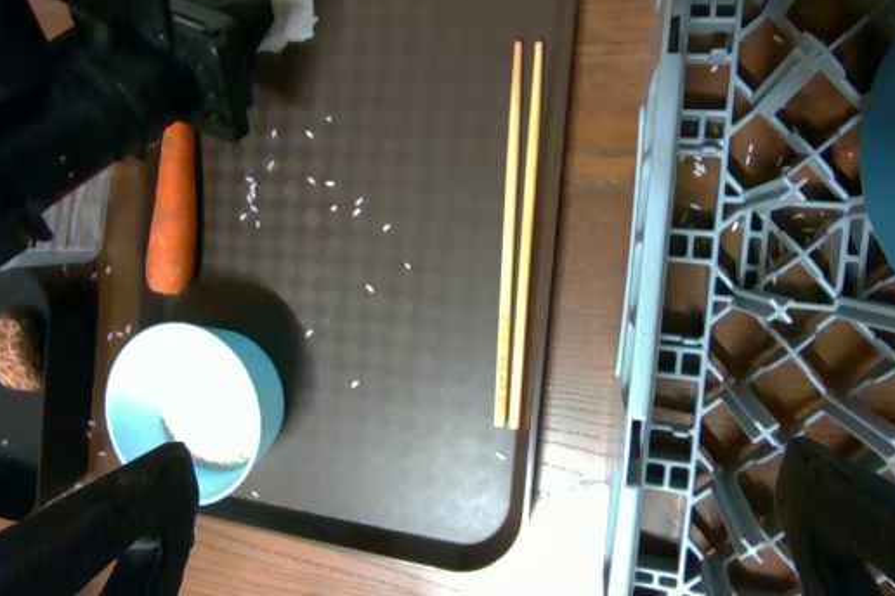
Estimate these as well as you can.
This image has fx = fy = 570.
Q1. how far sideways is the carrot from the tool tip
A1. left: 22.2 cm

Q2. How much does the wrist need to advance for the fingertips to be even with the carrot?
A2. around 28.3 cm

